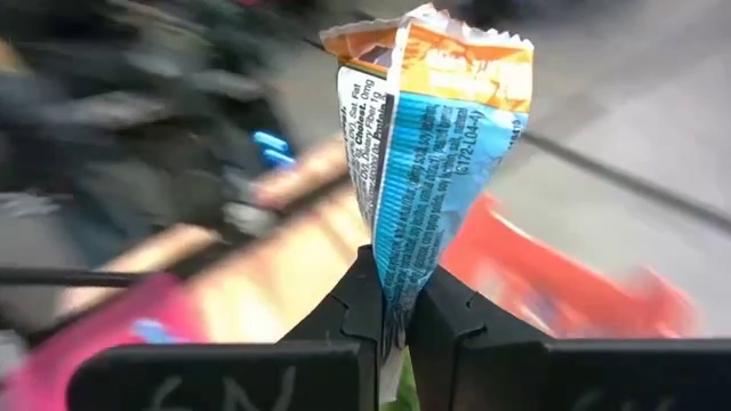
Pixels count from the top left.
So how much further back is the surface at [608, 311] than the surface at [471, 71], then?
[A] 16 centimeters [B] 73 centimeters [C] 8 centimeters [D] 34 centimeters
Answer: D
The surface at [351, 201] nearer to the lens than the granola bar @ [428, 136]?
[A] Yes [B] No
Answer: B
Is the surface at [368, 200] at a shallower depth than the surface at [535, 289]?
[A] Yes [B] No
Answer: A
